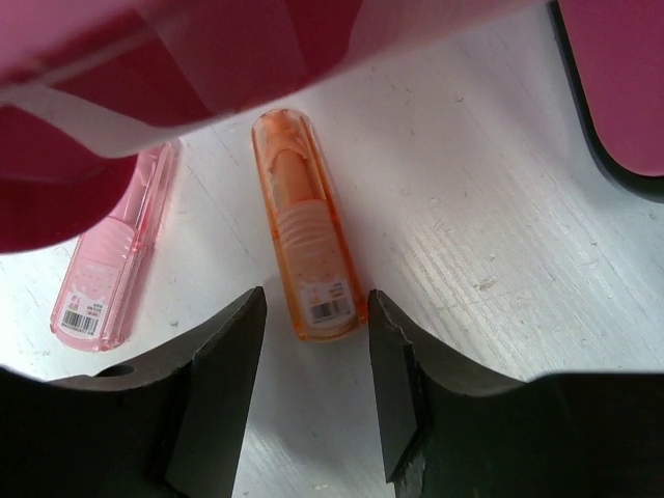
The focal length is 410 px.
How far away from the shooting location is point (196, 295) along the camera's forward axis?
0.152 meters

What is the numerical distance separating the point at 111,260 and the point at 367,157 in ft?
0.326

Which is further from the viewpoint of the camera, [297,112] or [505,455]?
[297,112]

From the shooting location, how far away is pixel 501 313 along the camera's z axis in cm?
14.4

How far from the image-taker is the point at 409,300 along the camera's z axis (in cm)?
14.6

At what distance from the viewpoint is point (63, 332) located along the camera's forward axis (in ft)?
0.470

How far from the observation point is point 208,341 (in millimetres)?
94

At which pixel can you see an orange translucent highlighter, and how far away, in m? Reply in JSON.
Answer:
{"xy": [299, 208], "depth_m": 0.140}

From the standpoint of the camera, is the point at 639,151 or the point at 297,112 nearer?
the point at 639,151

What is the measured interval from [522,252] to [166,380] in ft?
0.408

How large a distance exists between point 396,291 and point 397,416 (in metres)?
0.064

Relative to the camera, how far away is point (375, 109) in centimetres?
14.9

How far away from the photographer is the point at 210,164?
153mm

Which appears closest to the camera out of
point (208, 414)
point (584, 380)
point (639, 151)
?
point (584, 380)

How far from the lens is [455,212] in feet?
0.479

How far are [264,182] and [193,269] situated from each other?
0.043 metres

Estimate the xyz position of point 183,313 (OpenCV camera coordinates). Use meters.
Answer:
(-0.056, 0.022, 0.152)

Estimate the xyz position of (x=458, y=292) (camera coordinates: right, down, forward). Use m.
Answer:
(0.045, 0.013, 0.145)
